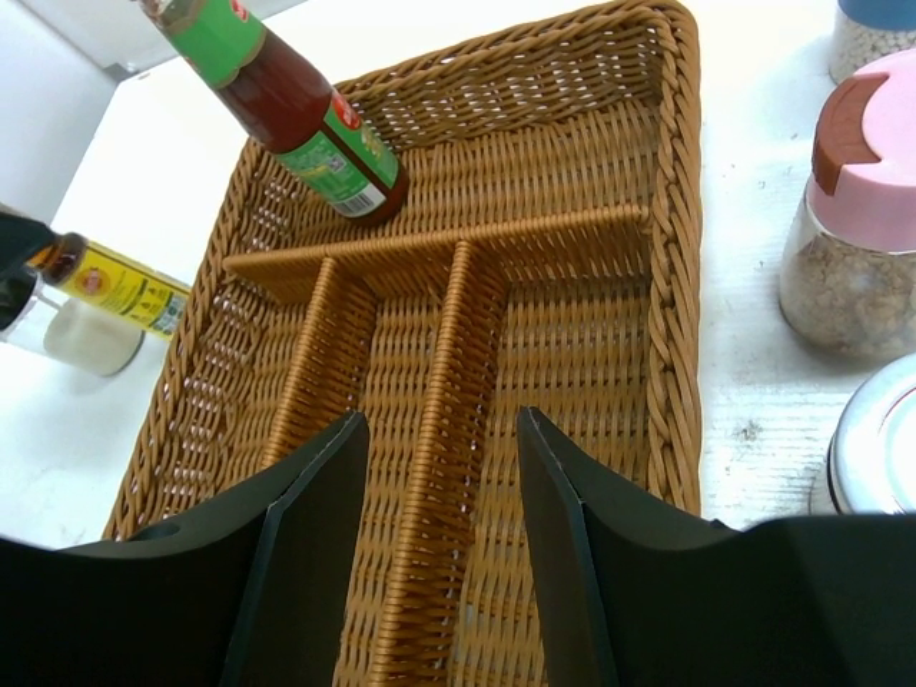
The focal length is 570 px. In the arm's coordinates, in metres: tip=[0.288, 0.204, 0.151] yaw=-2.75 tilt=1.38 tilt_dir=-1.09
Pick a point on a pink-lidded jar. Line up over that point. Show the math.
Pink-lidded jar: at (848, 279)
Spot straight below the gripper: (580, 508)
Error right in the image ≈ 0.113 m
Error up in the image ≈ 0.052 m
Image right, in the arm's axes = (cos(yaw), sin(yaw)) = (cos(-2.75), sin(-2.75)) = (-0.924, -0.382)
Image up, in the arm's axes = (-sin(yaw), cos(yaw)) = (0.382, -0.924)
Move = error right × image right + error up × image up = 0.113 × (-0.924, -0.382) + 0.052 × (0.382, -0.924) = (-0.085, -0.091) m
Goal = tip + move = (0.288, 0.204) + (-0.085, -0.091) = (0.203, 0.113) m
Distance to move = √((-0.085)² + (-0.091)²) = 0.125 m
Lined up already (within 0.02 m)? 0.125 ≥ 0.02, so no
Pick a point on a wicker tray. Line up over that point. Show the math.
Wicker tray: at (533, 275)
Spot straight below the gripper: (580, 508)
Error right in the image ≈ -0.007 m
Error up in the image ≈ 0.117 m
Image right, in the arm's axes = (cos(yaw), sin(yaw)) = (cos(-2.75), sin(-2.75)) = (-0.924, -0.382)
Image up, in the arm's axes = (-sin(yaw), cos(yaw)) = (0.382, -0.924)
Move = error right × image right + error up × image up = -0.007 × (-0.924, -0.382) + 0.117 × (0.382, -0.924) = (0.051, -0.105) m
Goal = tip + move = (0.288, 0.204) + (0.051, -0.105) = (0.339, 0.099) m
Distance to move = √(0.051² + (-0.105)²) = 0.117 m
Lined up already (within 0.02 m)? 0.117 ≥ 0.02, so no
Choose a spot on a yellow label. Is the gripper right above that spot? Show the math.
Yellow label: at (106, 279)
Spot straight below the gripper: (580, 508)
Error right in the image ≈ -0.262 m
Error up in the image ≈ 0.154 m
Image right, in the arm's axes = (cos(yaw), sin(yaw)) = (cos(-2.75), sin(-2.75)) = (-0.924, -0.382)
Image up, in the arm's axes = (-sin(yaw), cos(yaw)) = (0.382, -0.924)
Move = error right × image right + error up × image up = -0.262 × (-0.924, -0.382) + 0.154 × (0.382, -0.924) = (0.301, -0.042) m
Goal = tip + move = (0.288, 0.204) + (0.301, -0.042) = (0.589, 0.162) m
Distance to move = √(0.301² + (-0.042)²) = 0.304 m
Lined up (within 0.02 m)? 0.304 ≥ 0.02, so no
